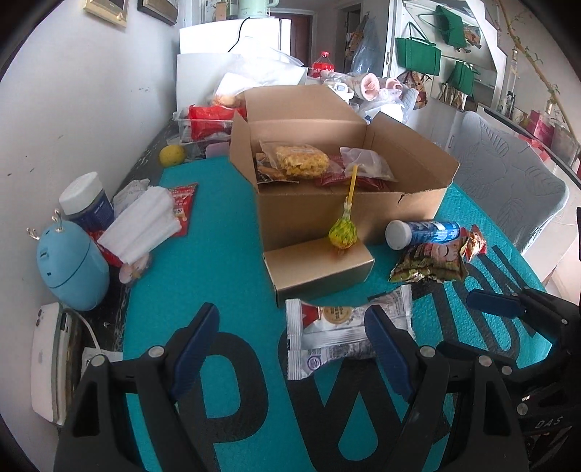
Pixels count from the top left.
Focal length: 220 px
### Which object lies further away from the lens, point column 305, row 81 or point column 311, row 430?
Point column 305, row 81

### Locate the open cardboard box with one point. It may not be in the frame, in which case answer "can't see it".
column 327, row 203

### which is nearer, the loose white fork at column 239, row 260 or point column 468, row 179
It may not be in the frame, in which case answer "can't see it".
can't see it

